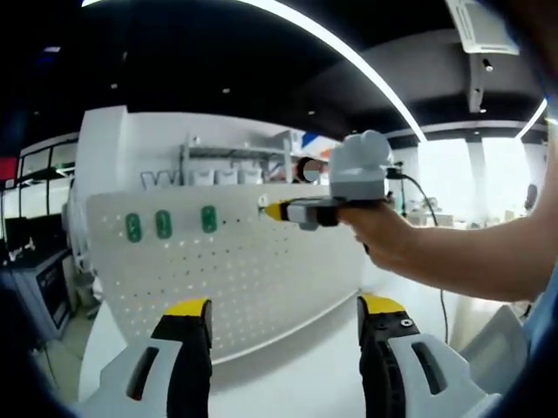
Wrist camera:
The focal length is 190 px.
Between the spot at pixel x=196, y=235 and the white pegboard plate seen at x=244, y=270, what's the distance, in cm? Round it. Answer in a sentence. The white pegboard plate seen at x=244, y=270 lies at a distance from the spot at pixel x=196, y=235 of about 11 cm.
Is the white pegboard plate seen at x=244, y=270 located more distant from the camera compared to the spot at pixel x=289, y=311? No.
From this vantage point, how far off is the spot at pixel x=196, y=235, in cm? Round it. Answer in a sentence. Seen from the camera, the spot at pixel x=196, y=235 lies at a depth of 28 cm.
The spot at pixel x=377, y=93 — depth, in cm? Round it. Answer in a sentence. The distance between the lens and the spot at pixel x=377, y=93 is 240 cm.
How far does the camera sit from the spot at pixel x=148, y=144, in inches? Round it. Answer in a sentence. From the viewpoint of this photo, the spot at pixel x=148, y=144 is 80 in away.
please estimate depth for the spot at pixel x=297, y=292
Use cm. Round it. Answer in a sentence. From the viewpoint of this photo, the spot at pixel x=297, y=292 is 41 cm away.
